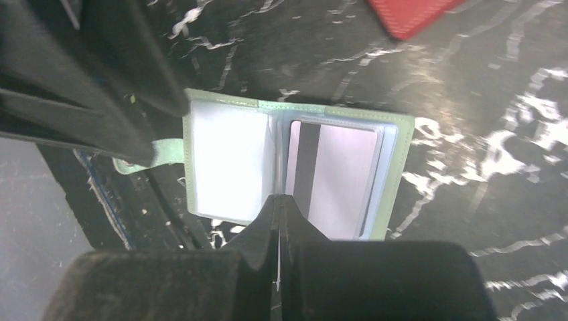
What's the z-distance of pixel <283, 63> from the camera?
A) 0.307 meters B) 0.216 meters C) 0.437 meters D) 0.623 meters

B

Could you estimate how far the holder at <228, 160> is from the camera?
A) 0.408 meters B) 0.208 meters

B

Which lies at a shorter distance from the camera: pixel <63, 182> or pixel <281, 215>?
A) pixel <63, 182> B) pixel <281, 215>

B

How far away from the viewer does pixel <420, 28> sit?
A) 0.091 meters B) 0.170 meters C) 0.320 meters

B

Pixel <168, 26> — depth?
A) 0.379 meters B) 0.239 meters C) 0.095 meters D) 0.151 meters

B

